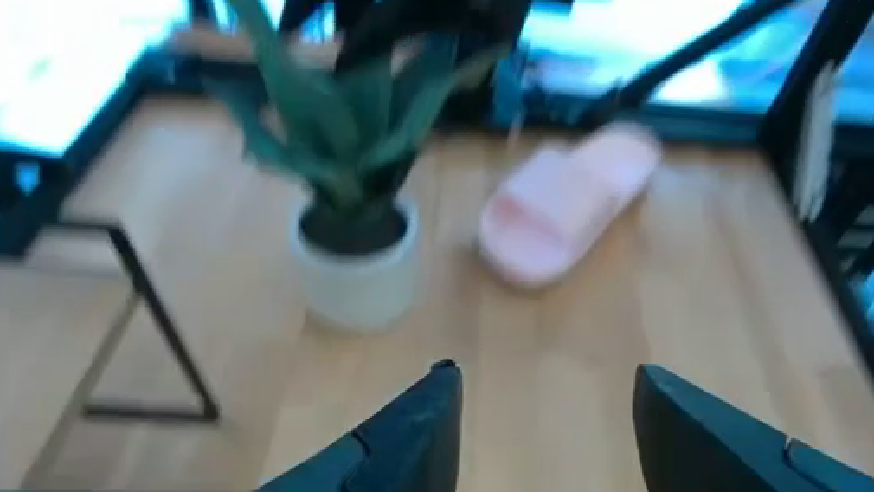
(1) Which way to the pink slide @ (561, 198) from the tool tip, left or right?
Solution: right
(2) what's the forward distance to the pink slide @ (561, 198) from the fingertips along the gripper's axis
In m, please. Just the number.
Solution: 0.402
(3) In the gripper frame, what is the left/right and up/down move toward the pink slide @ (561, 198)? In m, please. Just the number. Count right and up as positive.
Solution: (0.057, -0.035)
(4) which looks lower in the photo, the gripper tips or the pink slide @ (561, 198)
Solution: the gripper tips
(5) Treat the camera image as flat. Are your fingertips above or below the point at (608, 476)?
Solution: above
